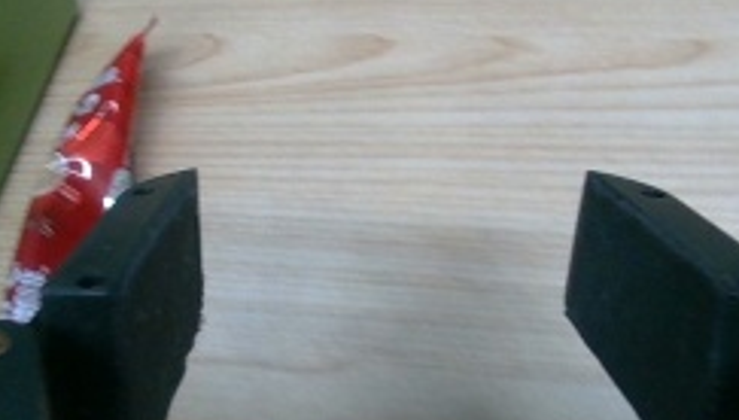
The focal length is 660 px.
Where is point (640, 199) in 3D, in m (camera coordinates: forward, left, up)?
(0.091, -0.036, 0.001)

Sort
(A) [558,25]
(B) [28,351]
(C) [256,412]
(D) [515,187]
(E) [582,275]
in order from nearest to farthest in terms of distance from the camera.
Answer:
(B) [28,351], (E) [582,275], (C) [256,412], (D) [515,187], (A) [558,25]

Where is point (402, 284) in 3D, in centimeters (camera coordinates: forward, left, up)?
(14.9, -0.7, -1.6)

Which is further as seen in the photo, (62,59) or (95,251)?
(62,59)

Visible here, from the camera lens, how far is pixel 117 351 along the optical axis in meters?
0.068

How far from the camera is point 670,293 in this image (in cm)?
7.9

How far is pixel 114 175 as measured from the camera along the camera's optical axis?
154 mm

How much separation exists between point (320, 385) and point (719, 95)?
0.122m

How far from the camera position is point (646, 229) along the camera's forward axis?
0.084m

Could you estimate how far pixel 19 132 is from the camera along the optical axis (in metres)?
0.175

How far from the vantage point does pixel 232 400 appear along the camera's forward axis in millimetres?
137

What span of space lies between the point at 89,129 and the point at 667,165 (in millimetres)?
139

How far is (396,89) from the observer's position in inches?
7.08

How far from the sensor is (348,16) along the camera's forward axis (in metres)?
0.197

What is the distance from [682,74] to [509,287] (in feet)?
0.256

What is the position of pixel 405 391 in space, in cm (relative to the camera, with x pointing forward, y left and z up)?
(13.6, -0.7, -3.7)

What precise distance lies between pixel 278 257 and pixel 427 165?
4.3 cm

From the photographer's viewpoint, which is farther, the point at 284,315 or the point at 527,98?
the point at 527,98

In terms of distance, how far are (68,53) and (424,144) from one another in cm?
11.5

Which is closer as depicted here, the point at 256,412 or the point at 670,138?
the point at 256,412

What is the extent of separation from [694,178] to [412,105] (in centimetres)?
7.0

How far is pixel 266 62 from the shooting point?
189 mm

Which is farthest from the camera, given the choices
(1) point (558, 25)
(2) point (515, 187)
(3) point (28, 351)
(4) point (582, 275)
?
(1) point (558, 25)
